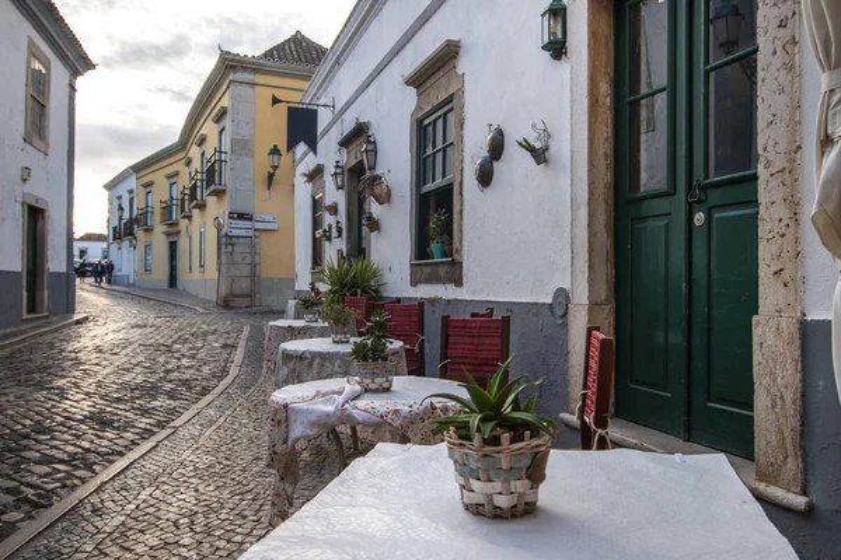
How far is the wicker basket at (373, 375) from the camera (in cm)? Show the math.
Edges: (355, 375), (393, 375)
Actual size: about 18.0 cm
Size in pixels = 393 - 355 = 38 px
Focal length: about 640 px
Distance = focal length * actual size / size in pixels = 640 * 18.0 / 38 = 303.2 cm
